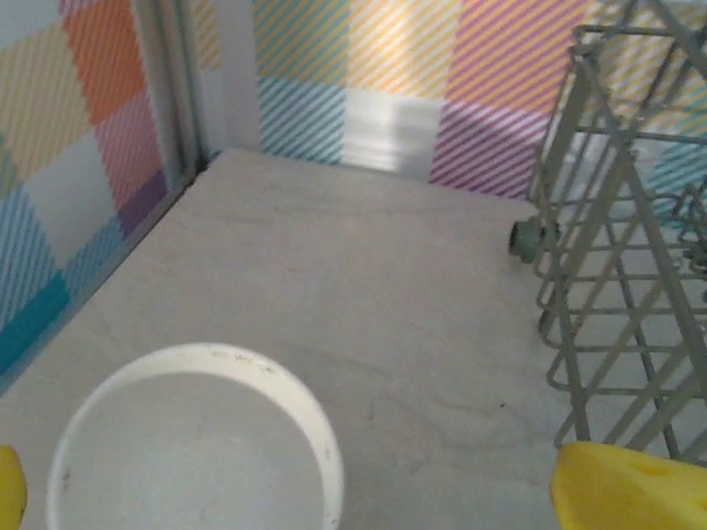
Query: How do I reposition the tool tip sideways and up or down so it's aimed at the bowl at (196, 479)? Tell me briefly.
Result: 42 millimeters left and 127 millimeters down, then it's aligned.
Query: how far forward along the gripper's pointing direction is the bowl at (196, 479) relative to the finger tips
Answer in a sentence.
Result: I'd say 115 millimeters.
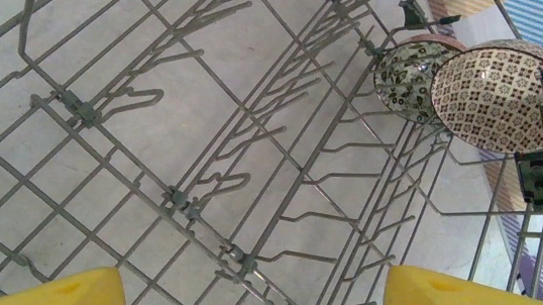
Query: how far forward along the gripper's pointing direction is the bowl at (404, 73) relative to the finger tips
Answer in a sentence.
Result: I'd say 375 millimeters.
